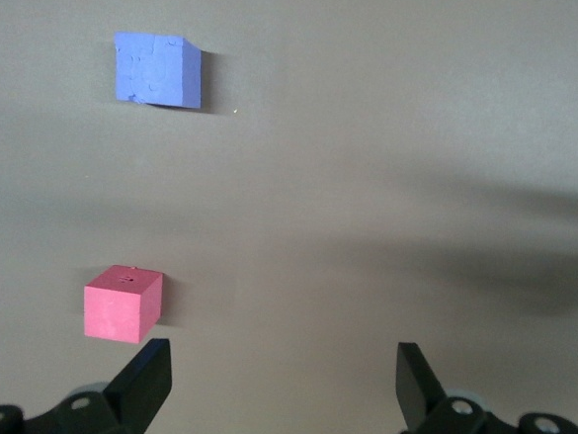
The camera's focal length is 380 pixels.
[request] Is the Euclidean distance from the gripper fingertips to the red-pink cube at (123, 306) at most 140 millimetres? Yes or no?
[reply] No
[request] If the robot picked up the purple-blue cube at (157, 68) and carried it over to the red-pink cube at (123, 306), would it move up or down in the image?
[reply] down
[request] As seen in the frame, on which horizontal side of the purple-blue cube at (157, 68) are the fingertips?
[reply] right
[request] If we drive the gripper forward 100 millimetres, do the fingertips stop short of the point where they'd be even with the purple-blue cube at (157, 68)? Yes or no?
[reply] Yes
